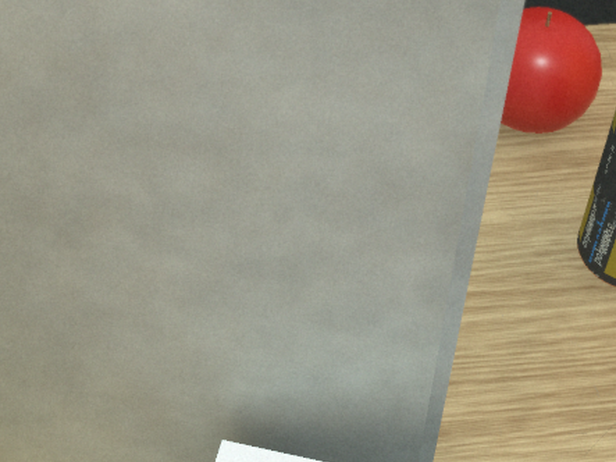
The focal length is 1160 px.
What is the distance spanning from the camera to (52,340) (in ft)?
1.476

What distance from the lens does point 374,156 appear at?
368 millimetres

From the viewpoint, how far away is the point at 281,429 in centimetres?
50.1

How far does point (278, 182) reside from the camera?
0.378 metres

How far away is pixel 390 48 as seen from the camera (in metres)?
0.333

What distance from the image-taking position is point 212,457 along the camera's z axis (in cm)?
52.1

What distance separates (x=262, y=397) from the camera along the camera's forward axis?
18.93 inches

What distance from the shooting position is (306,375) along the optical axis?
0.467m
